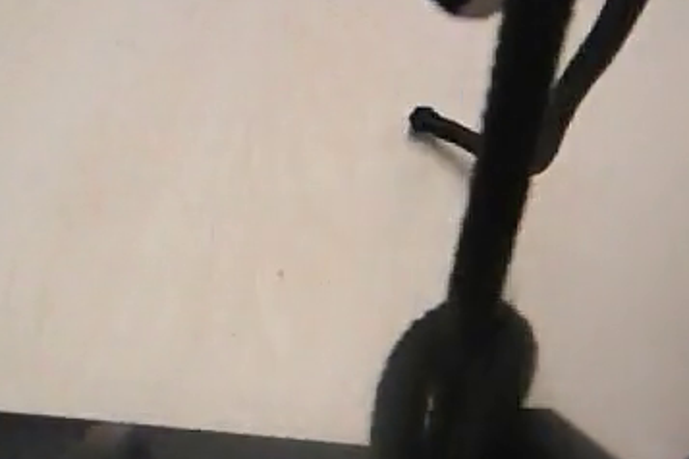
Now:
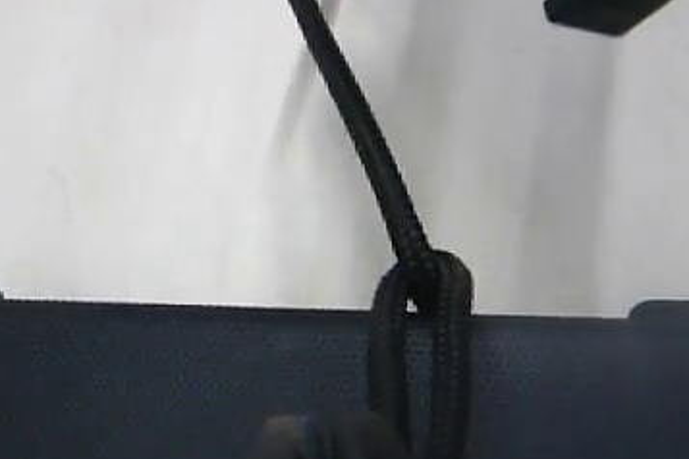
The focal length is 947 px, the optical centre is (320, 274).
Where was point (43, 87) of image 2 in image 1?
out of view
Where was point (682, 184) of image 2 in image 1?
[649, 412]
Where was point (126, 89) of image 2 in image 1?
[67, 276]
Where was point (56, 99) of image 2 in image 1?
out of view
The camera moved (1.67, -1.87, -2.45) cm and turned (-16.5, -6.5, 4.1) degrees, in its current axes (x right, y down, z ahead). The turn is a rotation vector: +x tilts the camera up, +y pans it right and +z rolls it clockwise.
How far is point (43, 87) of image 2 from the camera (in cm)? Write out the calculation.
In image 1: out of view, so can't triangulate
Estimated depth ≈ 32.6 cm
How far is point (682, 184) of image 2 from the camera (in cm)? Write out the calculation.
In image 1: (649, 412)
Lens distortion: small
Corrected for the turn = (649, 412) rotated by (16.5, 6.5, -4.1) degrees = (776, 108)
Parallax in x = 776 - 682 = 94 px
Pixels from centre = 776 - 320 = 456 px
Depth = (focal length × move right - pixels from centre × move ahead) / parallax = (947 × 1.67 - 456 × (-2.45)) / 94 = (1581.49 - (-1117.2)) / 94 = 2698.69 / 94 = 28.7 cm
